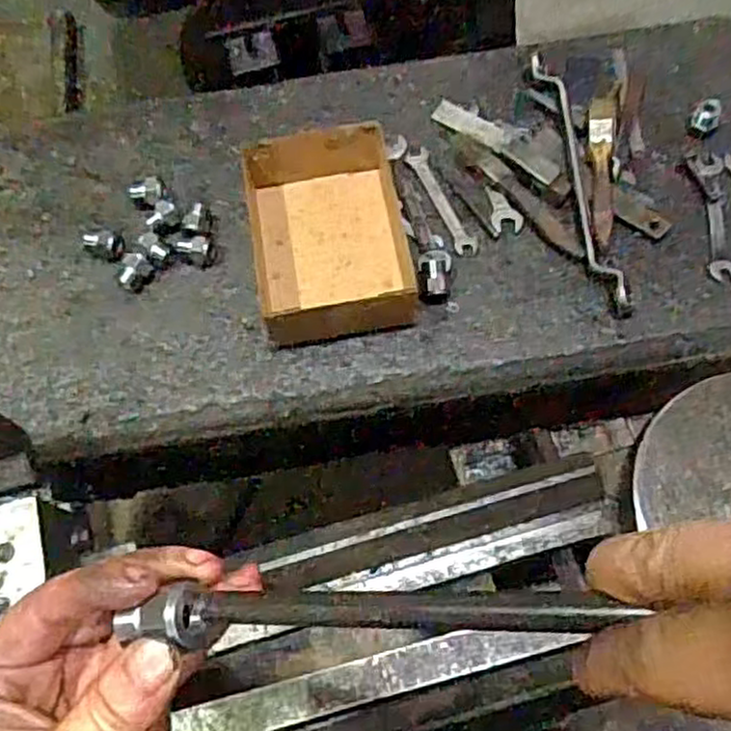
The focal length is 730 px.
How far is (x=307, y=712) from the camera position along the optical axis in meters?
0.43

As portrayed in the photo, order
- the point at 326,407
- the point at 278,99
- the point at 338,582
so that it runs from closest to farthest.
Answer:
the point at 338,582, the point at 326,407, the point at 278,99

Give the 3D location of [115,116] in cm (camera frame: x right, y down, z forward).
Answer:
(-23.6, -23.5, 68.9)

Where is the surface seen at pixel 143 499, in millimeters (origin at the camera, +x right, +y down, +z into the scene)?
(-160, 96, 524)

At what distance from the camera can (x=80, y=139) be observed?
67.3cm

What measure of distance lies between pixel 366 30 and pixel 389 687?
62.0 cm

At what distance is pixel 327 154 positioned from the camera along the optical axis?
0.60 m

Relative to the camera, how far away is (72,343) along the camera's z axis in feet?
1.91

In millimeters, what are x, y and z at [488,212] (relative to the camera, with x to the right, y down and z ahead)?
(102, -126, 603)

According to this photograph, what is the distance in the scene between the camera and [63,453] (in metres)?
0.54

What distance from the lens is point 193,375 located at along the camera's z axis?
55.8 centimetres

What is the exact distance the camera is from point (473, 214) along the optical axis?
603 millimetres

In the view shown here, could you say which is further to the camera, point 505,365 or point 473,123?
point 473,123

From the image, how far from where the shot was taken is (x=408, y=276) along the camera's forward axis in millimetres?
586

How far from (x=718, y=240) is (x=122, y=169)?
504 mm

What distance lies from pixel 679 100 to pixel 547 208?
167 millimetres

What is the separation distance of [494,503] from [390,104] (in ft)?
1.23

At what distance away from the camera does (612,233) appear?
1.931ft

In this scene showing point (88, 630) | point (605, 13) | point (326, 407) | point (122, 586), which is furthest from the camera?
point (605, 13)

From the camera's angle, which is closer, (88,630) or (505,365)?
(88,630)

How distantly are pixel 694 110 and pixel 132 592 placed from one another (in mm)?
598

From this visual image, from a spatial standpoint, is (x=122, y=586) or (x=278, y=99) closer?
(x=122, y=586)

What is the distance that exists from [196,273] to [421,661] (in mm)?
340
